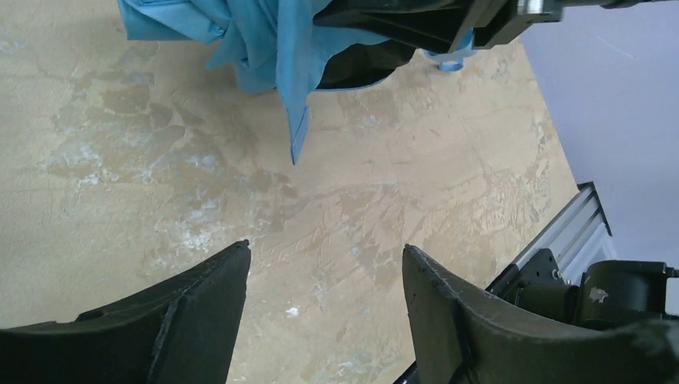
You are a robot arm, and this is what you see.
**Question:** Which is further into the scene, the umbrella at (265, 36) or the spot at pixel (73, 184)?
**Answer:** the spot at pixel (73, 184)

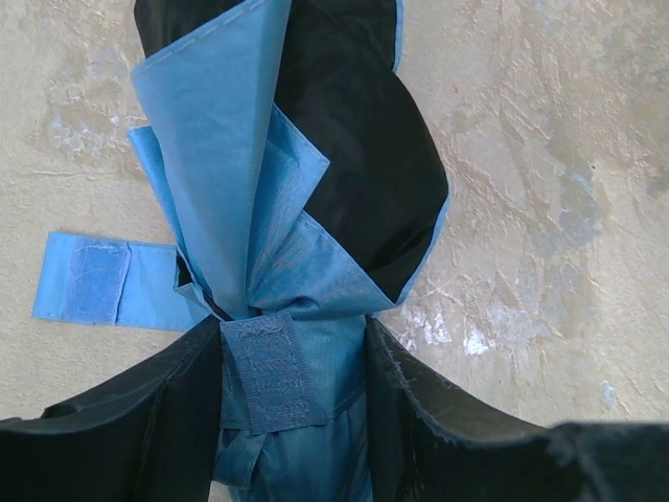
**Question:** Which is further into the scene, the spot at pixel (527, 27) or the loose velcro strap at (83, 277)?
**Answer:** the spot at pixel (527, 27)

